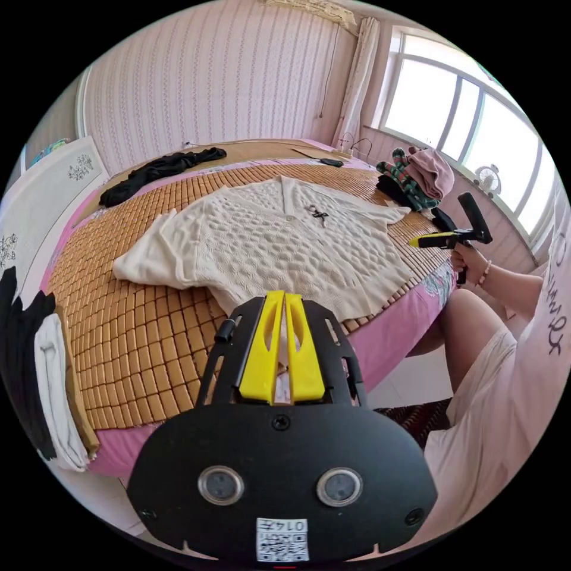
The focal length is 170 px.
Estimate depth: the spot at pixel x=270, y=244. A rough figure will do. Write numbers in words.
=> thirty-five centimetres
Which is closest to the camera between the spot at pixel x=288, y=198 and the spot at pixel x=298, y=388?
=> the spot at pixel x=298, y=388
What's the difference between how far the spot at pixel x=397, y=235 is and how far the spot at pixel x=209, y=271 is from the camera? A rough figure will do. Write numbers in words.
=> twenty centimetres
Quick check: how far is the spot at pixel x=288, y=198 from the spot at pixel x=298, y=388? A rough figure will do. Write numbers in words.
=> fifty-four centimetres
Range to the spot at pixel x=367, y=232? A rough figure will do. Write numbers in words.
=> forty-three centimetres
